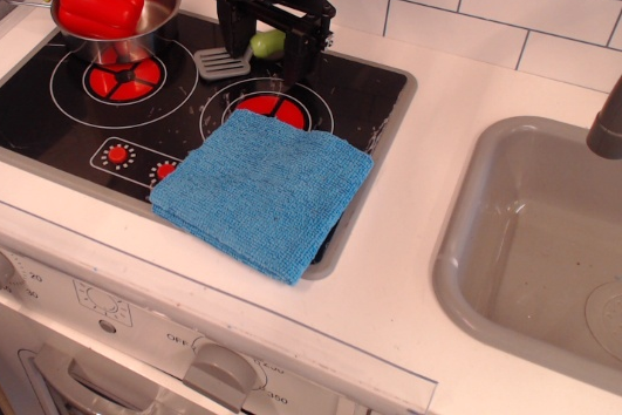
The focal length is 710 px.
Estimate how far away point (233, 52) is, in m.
0.53
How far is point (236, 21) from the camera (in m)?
0.51
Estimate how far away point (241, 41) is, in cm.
53.2
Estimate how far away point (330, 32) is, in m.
0.47
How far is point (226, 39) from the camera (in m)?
0.52
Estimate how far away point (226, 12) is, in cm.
50.4
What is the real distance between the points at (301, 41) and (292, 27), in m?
0.01
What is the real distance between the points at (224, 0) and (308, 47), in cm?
7.1
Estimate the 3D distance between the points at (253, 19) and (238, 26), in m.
0.02
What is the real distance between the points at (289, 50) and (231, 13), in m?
0.06
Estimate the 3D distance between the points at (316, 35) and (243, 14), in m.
0.07
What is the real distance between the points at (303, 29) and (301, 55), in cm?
1.9
